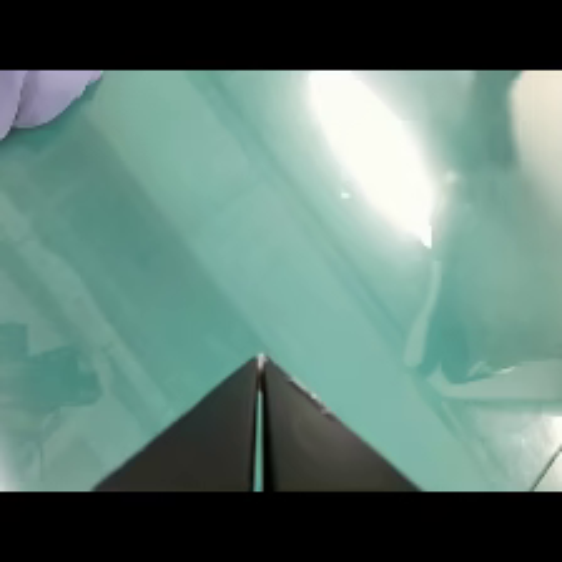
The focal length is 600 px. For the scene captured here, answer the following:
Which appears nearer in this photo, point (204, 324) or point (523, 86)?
point (204, 324)

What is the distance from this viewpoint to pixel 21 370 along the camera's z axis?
40.3cm

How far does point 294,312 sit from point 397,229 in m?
0.13

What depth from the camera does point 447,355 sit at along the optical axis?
1.776 ft

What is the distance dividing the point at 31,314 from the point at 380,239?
0.963 feet

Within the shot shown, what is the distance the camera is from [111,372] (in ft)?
1.39

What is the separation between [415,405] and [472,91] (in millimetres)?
319

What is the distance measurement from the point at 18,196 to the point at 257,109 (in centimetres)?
20.5

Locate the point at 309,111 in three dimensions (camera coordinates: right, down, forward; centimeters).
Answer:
(4.2, -15.6, 52.3)

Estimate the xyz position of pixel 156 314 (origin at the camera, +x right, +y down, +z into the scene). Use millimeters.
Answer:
(-77, 18, 443)

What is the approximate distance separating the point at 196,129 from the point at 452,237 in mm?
257

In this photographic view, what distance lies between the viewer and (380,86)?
0.56 m

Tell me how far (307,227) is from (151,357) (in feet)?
0.56

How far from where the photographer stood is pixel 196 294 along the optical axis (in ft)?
1.50

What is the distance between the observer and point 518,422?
56.2cm

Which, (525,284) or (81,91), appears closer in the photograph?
(81,91)

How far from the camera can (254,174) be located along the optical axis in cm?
49.5

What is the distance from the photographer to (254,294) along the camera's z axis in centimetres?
47.7

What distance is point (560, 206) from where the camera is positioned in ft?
2.05

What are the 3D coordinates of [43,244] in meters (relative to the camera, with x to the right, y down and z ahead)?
(-0.153, -0.032, 0.422)
